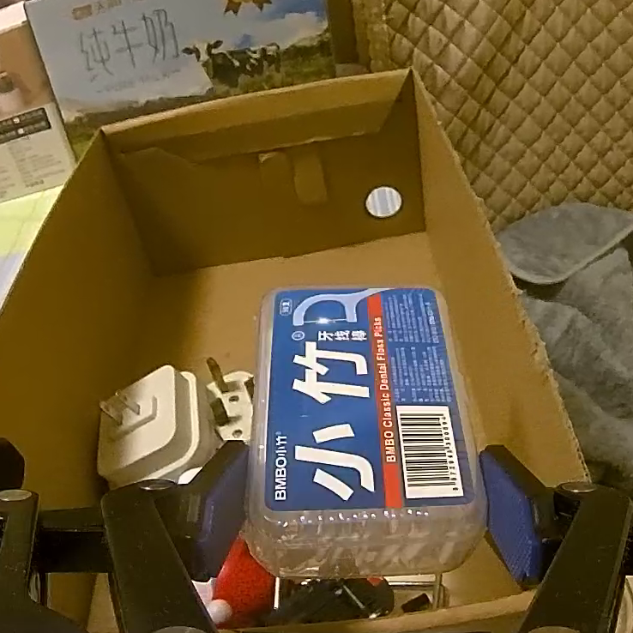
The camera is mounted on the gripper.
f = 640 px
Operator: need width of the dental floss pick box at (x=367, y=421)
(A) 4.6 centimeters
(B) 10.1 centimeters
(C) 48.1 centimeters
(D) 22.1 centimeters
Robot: (A) 4.6 centimeters
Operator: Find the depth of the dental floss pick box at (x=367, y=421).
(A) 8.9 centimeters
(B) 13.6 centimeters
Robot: (B) 13.6 centimeters
